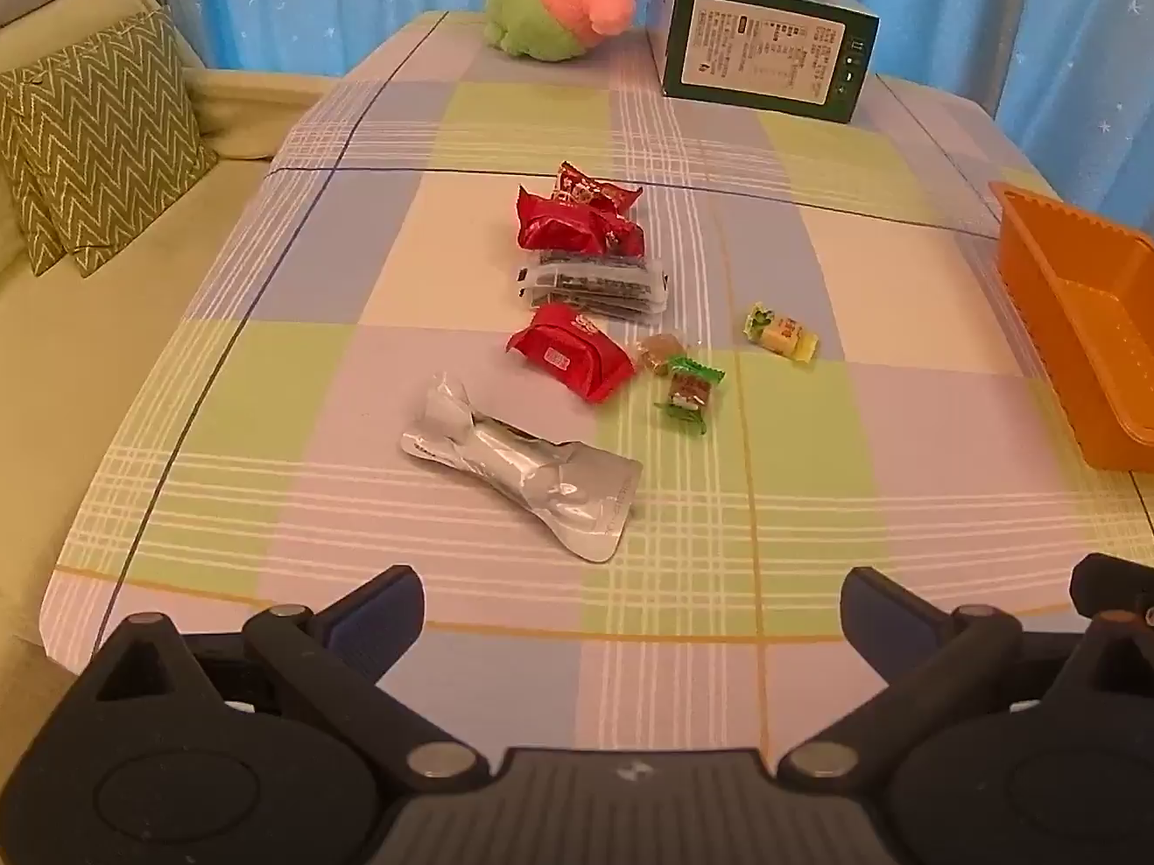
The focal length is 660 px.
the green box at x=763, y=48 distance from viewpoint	56.6 centimetres
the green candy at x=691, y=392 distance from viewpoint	34.2 centimetres
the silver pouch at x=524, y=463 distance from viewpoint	29.0 centimetres
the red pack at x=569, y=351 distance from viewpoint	34.1 centimetres
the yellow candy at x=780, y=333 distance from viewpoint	38.4 centimetres
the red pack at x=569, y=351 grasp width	3.6 centimetres
